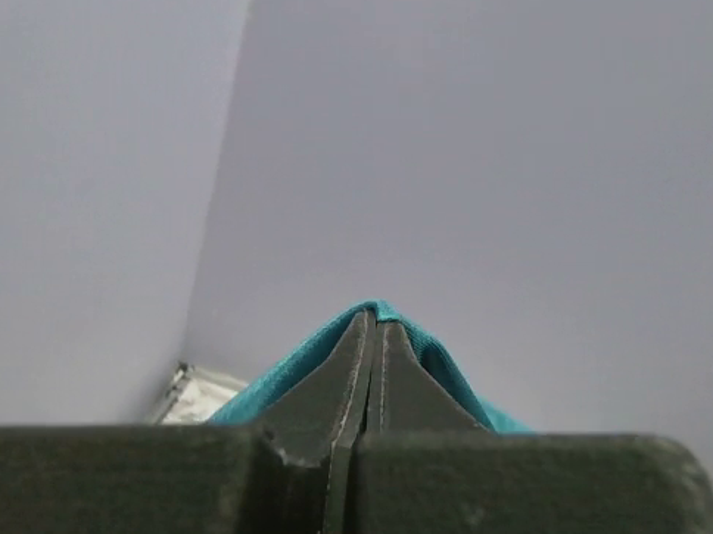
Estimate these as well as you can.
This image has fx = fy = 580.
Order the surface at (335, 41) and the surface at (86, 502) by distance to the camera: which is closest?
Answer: The surface at (86, 502) is nearer the lens.
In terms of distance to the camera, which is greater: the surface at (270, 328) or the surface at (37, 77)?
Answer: That's the surface at (270, 328).
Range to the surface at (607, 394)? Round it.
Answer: 0.87 m or so.
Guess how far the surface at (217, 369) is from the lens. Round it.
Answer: 0.98 m or so.
